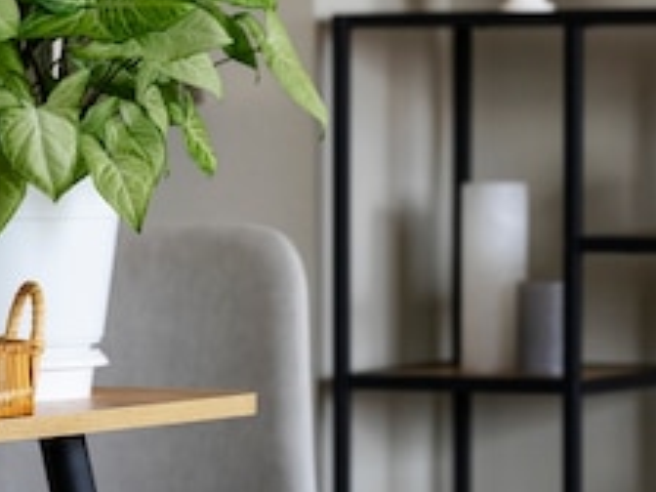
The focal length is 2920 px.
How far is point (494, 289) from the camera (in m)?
3.777
